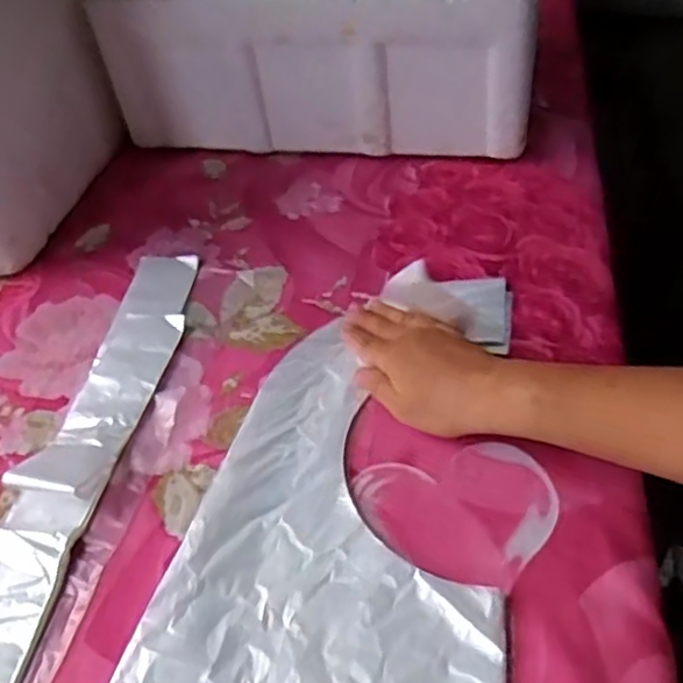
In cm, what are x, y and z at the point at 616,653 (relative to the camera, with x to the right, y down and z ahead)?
(14.3, 16.2, 36.8)

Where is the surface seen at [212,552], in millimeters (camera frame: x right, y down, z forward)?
(-75, 124, 425)

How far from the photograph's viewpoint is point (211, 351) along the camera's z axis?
1.812 ft

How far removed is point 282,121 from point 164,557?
42.4 centimetres

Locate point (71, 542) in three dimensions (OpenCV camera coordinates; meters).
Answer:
(-0.163, 0.122, 0.442)

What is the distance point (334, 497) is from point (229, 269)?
0.798 feet

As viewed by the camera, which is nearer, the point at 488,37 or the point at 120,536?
the point at 120,536

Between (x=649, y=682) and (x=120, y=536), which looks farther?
(x=120, y=536)

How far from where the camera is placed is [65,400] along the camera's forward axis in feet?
1.754

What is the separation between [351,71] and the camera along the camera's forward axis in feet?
2.120

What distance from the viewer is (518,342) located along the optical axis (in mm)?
522

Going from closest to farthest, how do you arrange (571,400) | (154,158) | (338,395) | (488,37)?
1. (571,400)
2. (338,395)
3. (488,37)
4. (154,158)

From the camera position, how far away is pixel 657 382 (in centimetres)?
39.6

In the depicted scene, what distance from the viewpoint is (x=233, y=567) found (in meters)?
0.419

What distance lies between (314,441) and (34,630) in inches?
7.66

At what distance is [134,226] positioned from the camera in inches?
26.34

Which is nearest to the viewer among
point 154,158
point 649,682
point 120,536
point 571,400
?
point 649,682

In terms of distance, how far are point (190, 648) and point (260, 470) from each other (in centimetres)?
11.7

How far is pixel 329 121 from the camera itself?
68.6 centimetres

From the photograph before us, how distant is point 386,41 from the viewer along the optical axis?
24.39 inches

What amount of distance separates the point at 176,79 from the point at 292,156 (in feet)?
0.404

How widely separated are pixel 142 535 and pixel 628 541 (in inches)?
11.38

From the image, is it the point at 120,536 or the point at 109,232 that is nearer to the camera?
the point at 120,536
